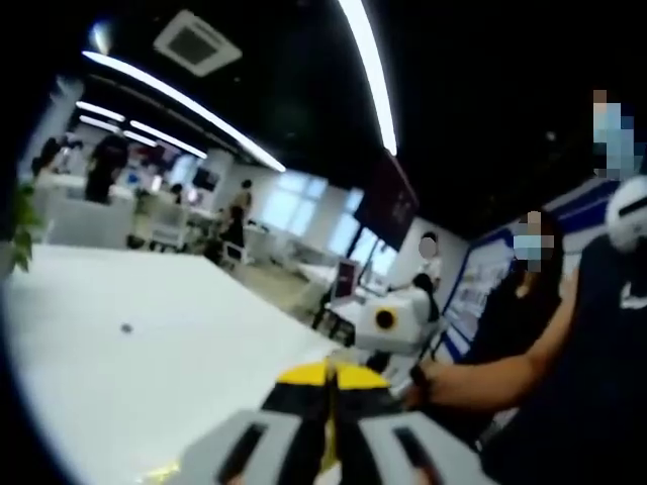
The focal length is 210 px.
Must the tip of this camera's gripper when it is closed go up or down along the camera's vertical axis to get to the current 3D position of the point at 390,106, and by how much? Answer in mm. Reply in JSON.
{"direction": "up", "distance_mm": 1486}

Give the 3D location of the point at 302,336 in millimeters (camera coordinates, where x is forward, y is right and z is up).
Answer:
(806, -119, -302)

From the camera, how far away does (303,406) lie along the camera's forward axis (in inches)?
2.61

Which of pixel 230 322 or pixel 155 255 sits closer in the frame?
pixel 230 322

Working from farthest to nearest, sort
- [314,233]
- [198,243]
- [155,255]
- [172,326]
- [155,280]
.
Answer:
1. [314,233]
2. [198,243]
3. [155,255]
4. [155,280]
5. [172,326]

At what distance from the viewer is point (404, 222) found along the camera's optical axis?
47.31 inches

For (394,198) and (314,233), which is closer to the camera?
(394,198)

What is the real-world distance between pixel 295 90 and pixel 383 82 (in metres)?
1.63

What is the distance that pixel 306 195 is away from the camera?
474.9 cm

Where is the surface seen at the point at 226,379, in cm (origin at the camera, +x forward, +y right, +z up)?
(40.9, -25.5, -28.5)

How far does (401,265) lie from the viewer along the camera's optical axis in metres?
4.06

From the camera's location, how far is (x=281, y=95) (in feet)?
7.75

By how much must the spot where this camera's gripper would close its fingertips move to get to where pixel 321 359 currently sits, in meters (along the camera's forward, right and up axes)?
(0.576, -0.035, -0.298)

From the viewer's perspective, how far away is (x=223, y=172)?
4946 mm

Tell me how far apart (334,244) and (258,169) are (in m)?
2.96

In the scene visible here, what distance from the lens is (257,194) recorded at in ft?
16.42

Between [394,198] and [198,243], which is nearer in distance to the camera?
[394,198]

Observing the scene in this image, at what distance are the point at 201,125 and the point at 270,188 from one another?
8.167ft

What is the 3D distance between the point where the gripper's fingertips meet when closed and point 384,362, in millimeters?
142

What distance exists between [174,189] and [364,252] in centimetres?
351.6

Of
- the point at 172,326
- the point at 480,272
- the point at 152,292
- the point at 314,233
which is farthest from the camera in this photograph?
the point at 314,233

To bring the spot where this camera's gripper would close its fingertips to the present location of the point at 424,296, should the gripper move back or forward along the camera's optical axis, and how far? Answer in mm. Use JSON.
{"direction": "forward", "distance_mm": 121}

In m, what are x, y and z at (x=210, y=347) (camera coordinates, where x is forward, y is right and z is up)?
(0.488, -0.341, -0.240)

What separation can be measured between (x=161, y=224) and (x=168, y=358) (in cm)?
228.0

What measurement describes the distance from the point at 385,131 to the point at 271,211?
141.92 inches

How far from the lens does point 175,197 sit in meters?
1.95

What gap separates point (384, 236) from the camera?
3.459 feet
